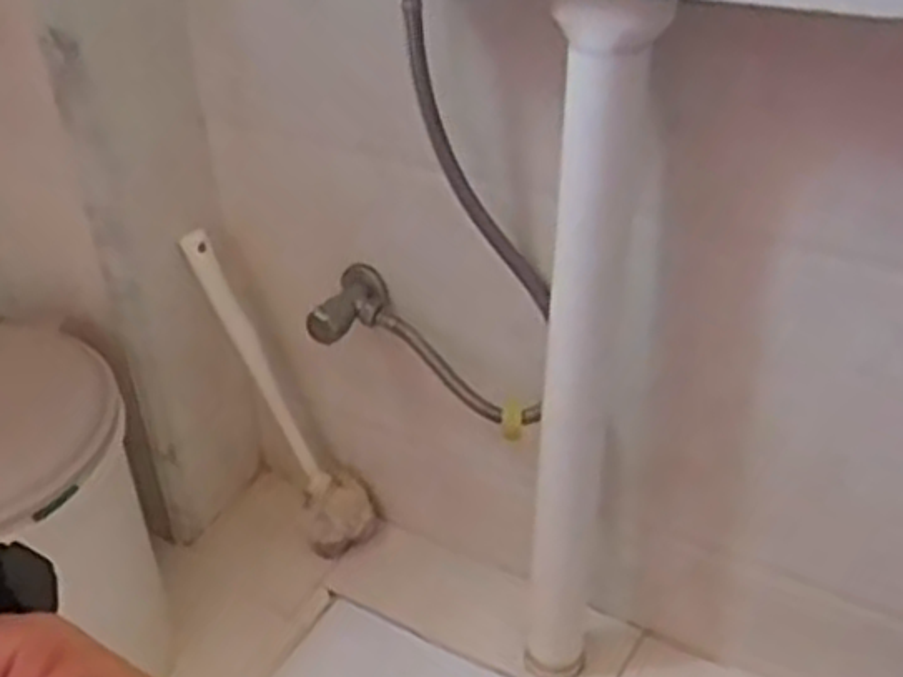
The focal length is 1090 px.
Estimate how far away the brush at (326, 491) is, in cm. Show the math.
Edges: (202, 229), (343, 554)
Actual size parallel to the image plane ~ 35.6 cm
Size in the image = sqrt((343 - 202)**2 + (554 - 229)**2) = 354 px
Distance = focal length * actual size / size in the image = 1090 * 35.6 / 354 = 109.6 cm
